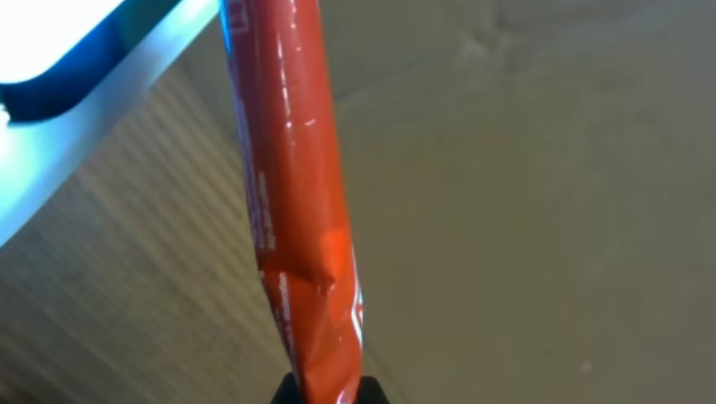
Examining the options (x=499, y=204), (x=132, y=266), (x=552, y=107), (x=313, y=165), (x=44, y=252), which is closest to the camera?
(x=313, y=165)

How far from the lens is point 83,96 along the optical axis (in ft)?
0.25

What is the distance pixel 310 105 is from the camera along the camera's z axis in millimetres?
67

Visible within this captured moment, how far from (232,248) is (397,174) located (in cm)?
8.1

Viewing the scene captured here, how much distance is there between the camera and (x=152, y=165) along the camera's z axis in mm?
174

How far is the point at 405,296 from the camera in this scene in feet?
0.91

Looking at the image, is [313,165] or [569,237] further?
[569,237]

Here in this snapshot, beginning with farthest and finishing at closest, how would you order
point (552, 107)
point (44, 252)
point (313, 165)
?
point (552, 107) > point (44, 252) > point (313, 165)

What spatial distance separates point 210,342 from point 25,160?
0.402 ft

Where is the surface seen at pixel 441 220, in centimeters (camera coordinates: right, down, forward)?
(3.9, 0.9, 24.2)

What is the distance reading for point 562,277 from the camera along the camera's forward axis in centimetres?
24.6

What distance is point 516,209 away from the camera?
0.750ft

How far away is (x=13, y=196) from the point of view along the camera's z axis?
0.07 m

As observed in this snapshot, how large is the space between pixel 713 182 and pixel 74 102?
0.22 metres

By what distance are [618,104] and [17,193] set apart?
0.19 m

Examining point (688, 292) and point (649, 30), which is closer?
point (649, 30)

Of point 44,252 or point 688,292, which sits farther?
point 688,292

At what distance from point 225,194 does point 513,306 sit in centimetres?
15.8

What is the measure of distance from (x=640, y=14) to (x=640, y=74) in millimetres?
21

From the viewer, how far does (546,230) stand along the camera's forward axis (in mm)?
232

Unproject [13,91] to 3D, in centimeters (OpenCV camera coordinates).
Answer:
(-4.7, -1.5, 6.7)

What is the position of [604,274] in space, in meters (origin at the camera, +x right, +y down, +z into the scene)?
(0.115, 0.034, 0.239)

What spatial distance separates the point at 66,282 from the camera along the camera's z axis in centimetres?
13.6
